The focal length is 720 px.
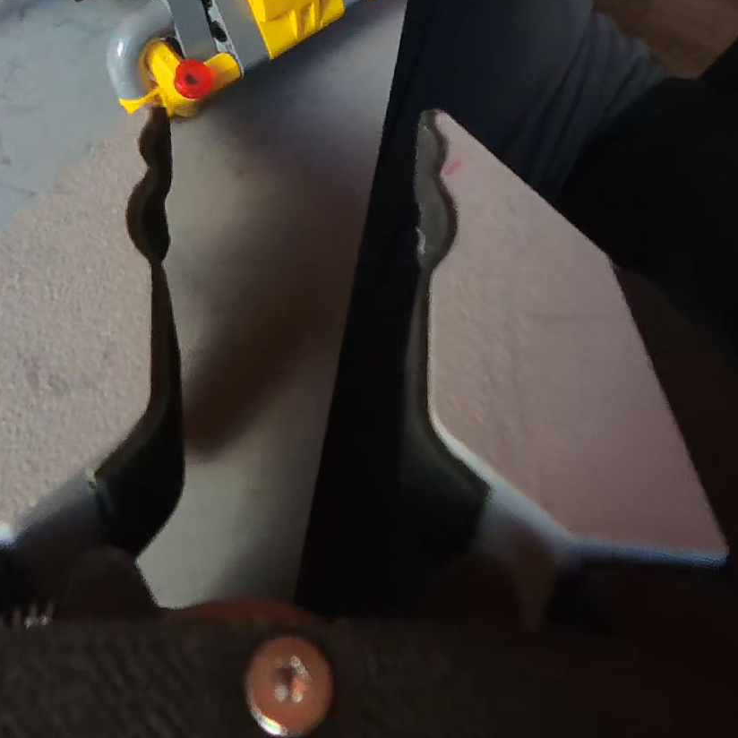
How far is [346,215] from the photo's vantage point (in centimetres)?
17.1

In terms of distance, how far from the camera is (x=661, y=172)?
0.29 meters

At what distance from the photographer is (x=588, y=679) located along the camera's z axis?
59 mm

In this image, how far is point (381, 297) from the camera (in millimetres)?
180

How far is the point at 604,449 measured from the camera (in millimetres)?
77

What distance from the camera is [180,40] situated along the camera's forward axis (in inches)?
5.27

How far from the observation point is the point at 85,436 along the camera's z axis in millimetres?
72

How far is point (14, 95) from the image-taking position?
0.14 metres

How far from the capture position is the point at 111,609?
0.204 ft
